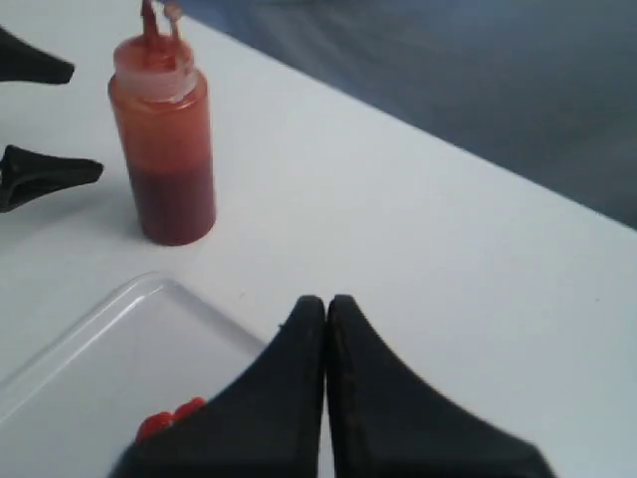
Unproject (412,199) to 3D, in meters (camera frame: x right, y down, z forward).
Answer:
(0.102, -0.021, 0.535)

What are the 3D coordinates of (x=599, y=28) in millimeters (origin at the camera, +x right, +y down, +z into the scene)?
(487, -330, 858)

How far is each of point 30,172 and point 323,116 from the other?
34.3 centimetres

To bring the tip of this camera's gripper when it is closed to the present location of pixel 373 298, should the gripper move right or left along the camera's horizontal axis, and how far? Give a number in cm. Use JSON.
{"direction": "right", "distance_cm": 4.8}

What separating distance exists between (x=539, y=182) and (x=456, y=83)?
0.29 m

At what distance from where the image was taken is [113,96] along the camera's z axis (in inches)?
13.64

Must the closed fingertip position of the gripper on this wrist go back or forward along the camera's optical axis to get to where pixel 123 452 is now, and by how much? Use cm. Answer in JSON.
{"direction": "forward", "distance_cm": 21.6}

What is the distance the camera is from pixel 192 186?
408mm

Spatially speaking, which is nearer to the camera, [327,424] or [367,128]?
[327,424]

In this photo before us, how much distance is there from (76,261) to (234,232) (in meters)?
0.14

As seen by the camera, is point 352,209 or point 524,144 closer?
point 352,209

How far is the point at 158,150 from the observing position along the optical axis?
366mm

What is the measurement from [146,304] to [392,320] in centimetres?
21.1

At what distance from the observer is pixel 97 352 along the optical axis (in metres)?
0.38

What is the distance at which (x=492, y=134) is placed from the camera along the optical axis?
1.08 m

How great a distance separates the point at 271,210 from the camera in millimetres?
501

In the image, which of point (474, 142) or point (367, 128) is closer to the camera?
point (367, 128)

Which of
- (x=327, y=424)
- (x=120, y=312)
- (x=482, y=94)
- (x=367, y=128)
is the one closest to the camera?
(x=327, y=424)

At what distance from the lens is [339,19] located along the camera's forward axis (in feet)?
3.60

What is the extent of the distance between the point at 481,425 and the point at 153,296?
39.3 centimetres

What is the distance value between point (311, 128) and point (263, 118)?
60 millimetres

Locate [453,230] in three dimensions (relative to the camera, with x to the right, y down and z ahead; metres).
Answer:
(0.140, 0.012, 0.511)

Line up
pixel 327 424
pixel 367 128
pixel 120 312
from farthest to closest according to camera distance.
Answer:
pixel 367 128, pixel 120 312, pixel 327 424

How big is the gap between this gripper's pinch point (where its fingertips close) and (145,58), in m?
0.29

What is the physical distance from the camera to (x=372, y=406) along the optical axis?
0.07 metres

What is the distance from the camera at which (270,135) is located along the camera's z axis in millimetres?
579

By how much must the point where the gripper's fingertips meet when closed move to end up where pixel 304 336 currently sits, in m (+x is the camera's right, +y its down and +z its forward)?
(-0.004, -0.011, -0.026)
